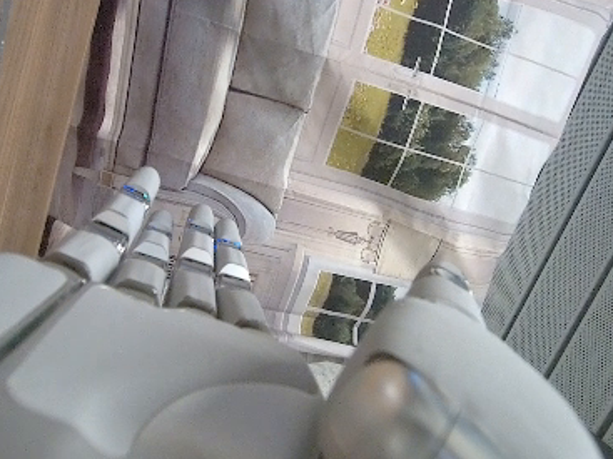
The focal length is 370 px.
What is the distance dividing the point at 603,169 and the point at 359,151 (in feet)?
3.653

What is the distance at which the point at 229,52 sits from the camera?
0.626 metres

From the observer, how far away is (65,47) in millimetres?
479

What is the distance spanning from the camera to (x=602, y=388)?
1.225m

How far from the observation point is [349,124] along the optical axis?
0.681 meters

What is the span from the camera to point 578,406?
1.265 meters

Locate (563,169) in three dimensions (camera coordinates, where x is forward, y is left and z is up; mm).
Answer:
(1491, -929, 205)

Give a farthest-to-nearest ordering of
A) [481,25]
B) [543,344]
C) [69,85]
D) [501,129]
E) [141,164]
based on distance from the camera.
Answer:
[543,344] → [501,129] → [481,25] → [141,164] → [69,85]

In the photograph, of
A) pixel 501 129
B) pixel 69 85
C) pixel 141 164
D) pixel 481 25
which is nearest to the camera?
pixel 69 85

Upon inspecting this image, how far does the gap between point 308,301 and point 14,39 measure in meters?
0.604

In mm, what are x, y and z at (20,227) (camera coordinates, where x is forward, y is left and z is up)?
(505, 427, 2)

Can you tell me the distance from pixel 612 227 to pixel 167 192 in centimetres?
138.0

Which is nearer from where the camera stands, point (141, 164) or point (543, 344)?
point (141, 164)

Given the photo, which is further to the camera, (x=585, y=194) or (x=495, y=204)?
(x=585, y=194)

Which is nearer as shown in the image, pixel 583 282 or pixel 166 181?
pixel 166 181

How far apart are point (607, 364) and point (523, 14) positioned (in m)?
1.027

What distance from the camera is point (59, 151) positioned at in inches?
22.12

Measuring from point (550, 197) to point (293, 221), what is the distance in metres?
1.211

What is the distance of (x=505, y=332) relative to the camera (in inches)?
59.92

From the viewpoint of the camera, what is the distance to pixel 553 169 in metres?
1.513

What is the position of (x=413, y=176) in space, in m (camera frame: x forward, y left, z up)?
(0.720, -0.193, 0.092)

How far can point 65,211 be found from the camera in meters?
0.612

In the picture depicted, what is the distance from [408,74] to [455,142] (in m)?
0.149
